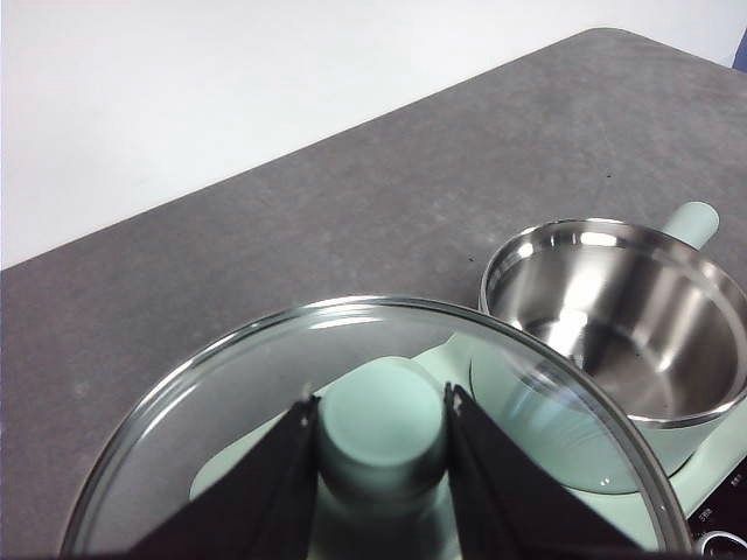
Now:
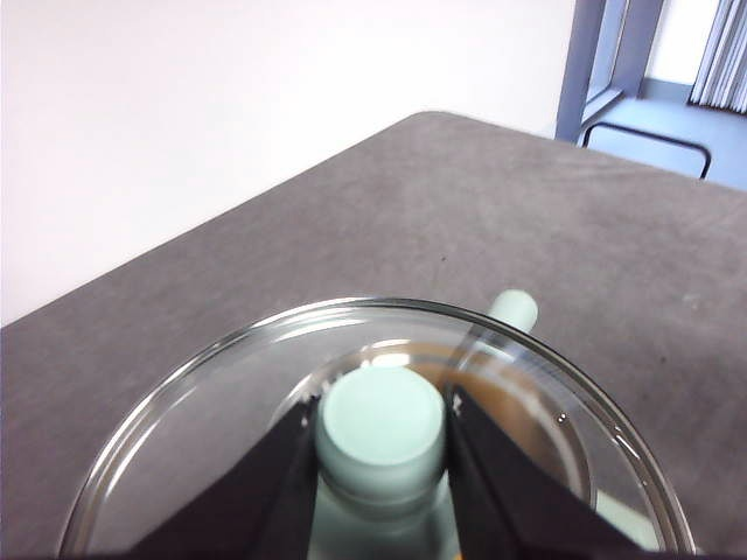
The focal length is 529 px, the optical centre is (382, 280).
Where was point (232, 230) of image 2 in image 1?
[407, 124]
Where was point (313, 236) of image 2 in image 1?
[481, 138]
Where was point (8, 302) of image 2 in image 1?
[227, 159]
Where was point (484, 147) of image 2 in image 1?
[663, 71]
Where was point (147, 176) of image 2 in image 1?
[346, 63]
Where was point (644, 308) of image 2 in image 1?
out of view
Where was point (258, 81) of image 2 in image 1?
out of view
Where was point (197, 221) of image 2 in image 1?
[376, 112]
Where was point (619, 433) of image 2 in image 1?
moved
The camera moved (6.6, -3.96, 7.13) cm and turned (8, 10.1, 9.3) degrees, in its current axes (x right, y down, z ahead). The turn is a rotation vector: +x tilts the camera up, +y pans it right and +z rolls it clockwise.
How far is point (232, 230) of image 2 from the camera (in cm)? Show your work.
In image 1: (407, 124)
Lens distortion: small
With the camera's turn undone = (407, 124) rotated by (-8, -10.1, -9.3) degrees = (295, 206)
Shift in x = 295 - 232 = 63 px
Pixels from centre = 295 - 382 = -87 px
Depth = (focal length * move right - pixels from centre * move ahead) / shift = (529 * 6.6 - (-87) * 7.13) / 63 = (3491.4 - (-620.31)) / 63 = 4111.71 / 63 = 65.3 cm
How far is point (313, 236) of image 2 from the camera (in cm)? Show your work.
In image 1: (481, 138)
Lens distortion: small
With the camera's turn undone = (481, 138) rotated by (-8, -10.1, -9.3) degrees = (368, 210)
Shift in x = 368 - 313 = 55 px
Pixels from centre = 368 - 382 = -14 px
Depth = (focal length * move right - pixels from centre * move ahead) / shift = (529 * 6.6 - (-14) * 7.13) / 55 = (3491.4 - (-99.82)) / 55 = 3591.22 / 55 = 65.3 cm
